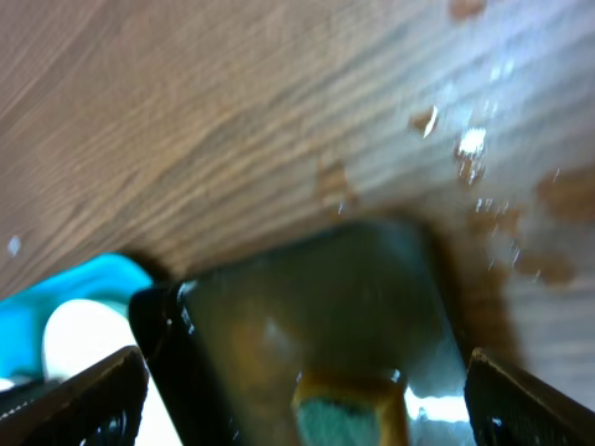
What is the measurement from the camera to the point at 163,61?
232 millimetres

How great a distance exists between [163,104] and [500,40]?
0.596 ft

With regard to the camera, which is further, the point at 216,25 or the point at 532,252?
the point at 216,25

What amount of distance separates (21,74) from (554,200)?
14.26 inches

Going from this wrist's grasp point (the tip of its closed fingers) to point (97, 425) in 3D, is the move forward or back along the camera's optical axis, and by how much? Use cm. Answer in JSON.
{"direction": "back", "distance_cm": 1.8}

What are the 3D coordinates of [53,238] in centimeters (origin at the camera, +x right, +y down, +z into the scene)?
(-20.7, 1.3, 34.3)

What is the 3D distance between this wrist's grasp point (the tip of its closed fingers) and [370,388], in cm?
11.8

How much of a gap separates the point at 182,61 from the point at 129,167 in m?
0.085

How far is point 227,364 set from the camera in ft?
0.852

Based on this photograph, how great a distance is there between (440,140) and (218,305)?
162 millimetres

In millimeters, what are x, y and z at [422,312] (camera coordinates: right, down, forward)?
(57, 41, 182)

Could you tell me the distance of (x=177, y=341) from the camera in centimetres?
25.8

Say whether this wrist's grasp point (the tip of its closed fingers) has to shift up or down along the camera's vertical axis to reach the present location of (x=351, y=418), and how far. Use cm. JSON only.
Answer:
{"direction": "down", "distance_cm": 5.8}

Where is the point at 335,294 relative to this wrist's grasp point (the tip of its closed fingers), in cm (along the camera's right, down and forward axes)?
(1.8, 0.2, 11.0)

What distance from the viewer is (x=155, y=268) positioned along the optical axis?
0.283 meters

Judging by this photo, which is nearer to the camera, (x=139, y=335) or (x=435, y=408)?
(x=435, y=408)

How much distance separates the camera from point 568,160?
0.473 feet

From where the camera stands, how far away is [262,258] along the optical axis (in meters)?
0.225

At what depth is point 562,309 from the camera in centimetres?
15.7

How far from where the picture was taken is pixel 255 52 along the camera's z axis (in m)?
0.199

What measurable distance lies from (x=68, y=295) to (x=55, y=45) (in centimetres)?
20.0

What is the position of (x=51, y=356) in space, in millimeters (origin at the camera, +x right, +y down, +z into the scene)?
(-230, 125, 378)

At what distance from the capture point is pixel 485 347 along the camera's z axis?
0.177 metres

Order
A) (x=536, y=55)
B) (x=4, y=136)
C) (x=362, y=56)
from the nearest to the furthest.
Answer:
(x=536, y=55), (x=362, y=56), (x=4, y=136)

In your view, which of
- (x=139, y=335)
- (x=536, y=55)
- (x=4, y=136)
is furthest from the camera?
(x=4, y=136)

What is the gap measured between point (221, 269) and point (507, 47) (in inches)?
7.19

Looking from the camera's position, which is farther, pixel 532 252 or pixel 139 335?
pixel 139 335
